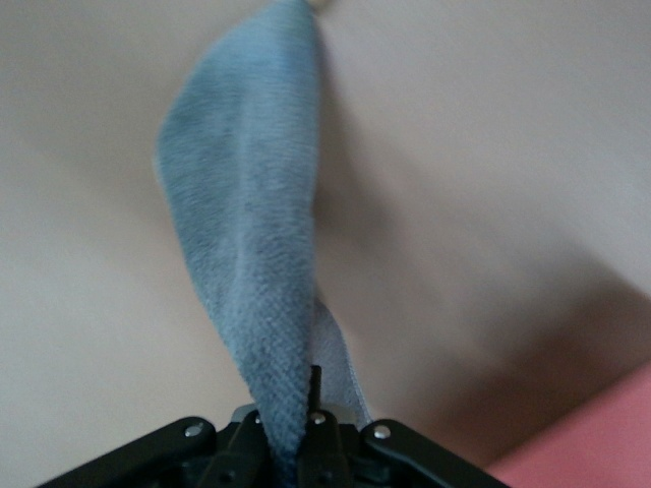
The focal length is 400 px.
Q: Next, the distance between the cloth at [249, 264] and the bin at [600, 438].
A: ~9.3in.
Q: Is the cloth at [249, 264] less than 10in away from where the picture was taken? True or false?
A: True.
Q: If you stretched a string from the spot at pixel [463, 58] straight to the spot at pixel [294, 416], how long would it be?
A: ~6.8in.
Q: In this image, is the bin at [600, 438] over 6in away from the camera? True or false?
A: True.
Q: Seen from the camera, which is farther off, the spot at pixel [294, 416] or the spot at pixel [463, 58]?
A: The spot at pixel [463, 58].
